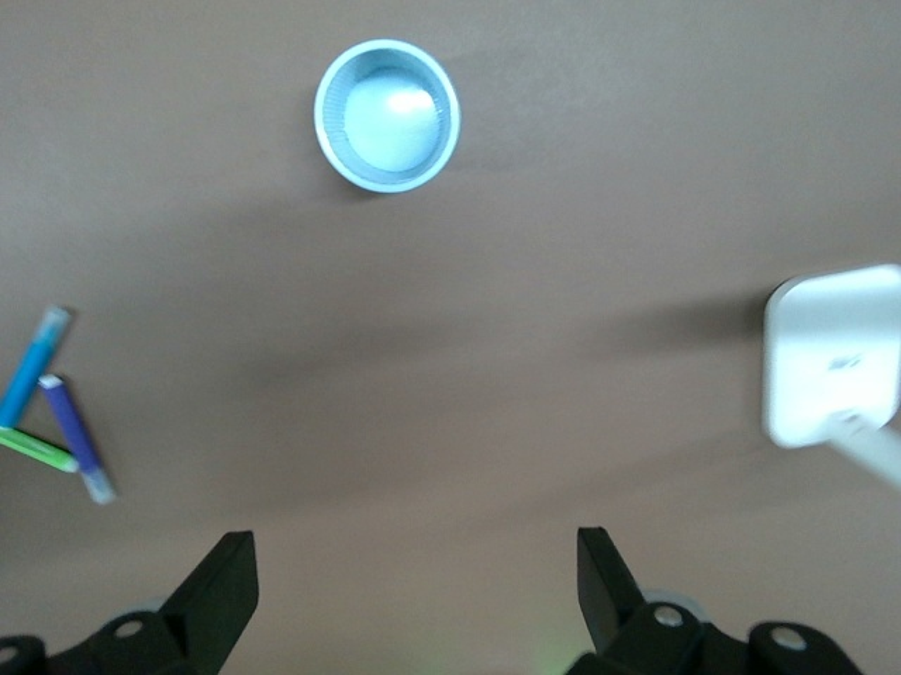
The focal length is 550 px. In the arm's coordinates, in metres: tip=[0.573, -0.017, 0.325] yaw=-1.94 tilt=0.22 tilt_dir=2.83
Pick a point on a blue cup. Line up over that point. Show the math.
Blue cup: pixel (386, 117)
Where the gripper would land: (432, 283)
Gap right in the picture ≈ -0.032 m
Gap up in the picture ≈ 0.136 m
Picture right, in the arm's axes = (cos(yaw), sin(yaw)) = (cos(-1.94), sin(-1.94)) = (-0.361, -0.933)
Picture up, in the arm's axes = (-sin(yaw), cos(yaw)) = (0.933, -0.361)
Move = gap right × picture right + gap up × picture up = -0.032 × (-0.361, -0.933) + 0.136 × (0.933, -0.361) = (0.138, -0.019) m
Target = tip + move = (0.573, -0.017) + (0.138, -0.019) = (0.711, -0.036) m
Distance to move = √(0.138² + (-0.019)²) = 0.139 m
Lined up already (within 0.02 m)? 0.139 ≥ 0.02, so no
